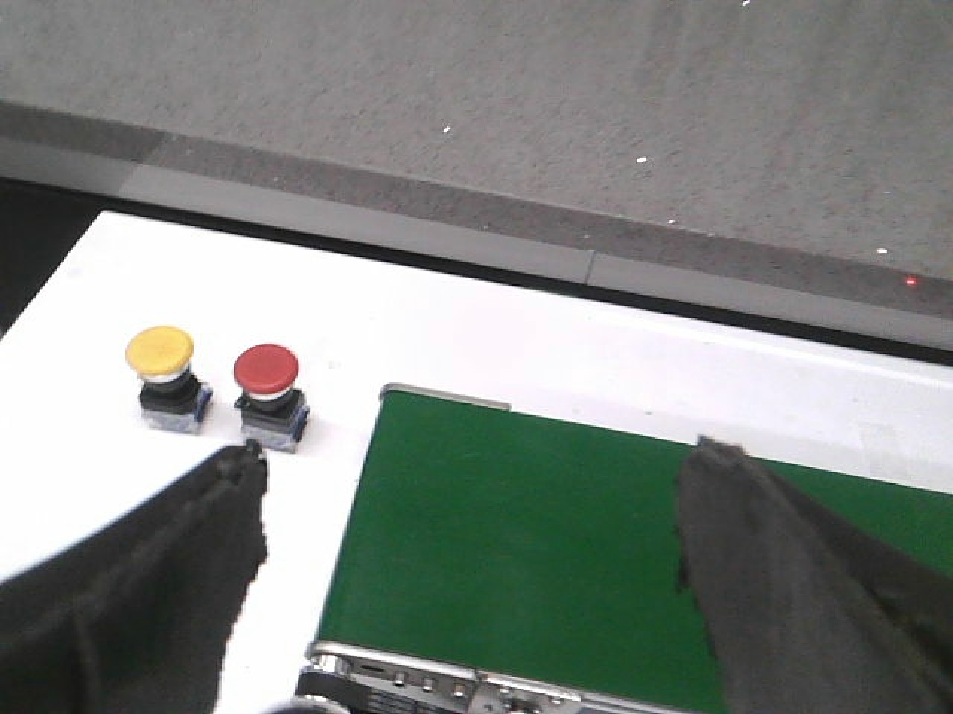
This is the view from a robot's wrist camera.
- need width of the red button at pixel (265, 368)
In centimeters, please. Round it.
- Approx. 4 cm
